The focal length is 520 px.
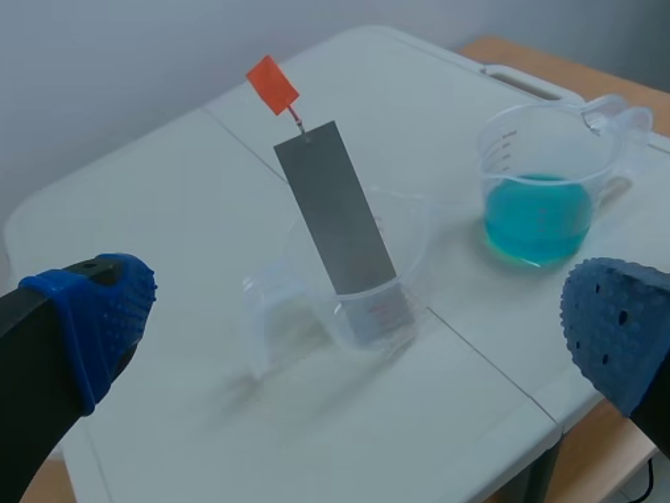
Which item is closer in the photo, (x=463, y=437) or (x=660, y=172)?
(x=463, y=437)

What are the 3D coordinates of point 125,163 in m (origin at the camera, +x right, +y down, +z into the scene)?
(-0.247, -0.105, 0.603)

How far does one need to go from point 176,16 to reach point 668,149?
25.11 inches

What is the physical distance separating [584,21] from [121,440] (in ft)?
4.621

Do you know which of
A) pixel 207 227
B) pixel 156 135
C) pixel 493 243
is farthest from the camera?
pixel 156 135

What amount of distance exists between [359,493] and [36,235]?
437 millimetres

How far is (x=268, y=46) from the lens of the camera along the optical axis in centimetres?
84.7

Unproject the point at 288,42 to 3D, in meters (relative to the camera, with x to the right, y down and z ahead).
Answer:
(-0.078, -0.347, 0.866)

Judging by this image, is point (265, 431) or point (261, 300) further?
point (261, 300)

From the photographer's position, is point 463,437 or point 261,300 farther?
point 261,300

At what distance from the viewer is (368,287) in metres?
0.367

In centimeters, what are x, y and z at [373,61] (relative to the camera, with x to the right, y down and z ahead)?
(4.8, -23.9, 66.1)

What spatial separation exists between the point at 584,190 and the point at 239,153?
35.9 cm

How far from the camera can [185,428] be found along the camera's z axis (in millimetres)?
351

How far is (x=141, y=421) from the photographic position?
360 millimetres

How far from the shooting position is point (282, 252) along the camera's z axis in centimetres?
45.6

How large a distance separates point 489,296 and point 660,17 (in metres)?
1.581

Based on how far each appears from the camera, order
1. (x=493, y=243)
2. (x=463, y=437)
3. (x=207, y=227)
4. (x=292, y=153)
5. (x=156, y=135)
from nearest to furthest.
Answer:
1. (x=463, y=437)
2. (x=292, y=153)
3. (x=493, y=243)
4. (x=207, y=227)
5. (x=156, y=135)

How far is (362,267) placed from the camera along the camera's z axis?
1.199 feet

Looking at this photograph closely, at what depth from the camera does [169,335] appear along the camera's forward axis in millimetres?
412

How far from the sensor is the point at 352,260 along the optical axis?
0.364 m

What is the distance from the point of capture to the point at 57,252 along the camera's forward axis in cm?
50.9

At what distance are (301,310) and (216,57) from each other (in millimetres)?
554
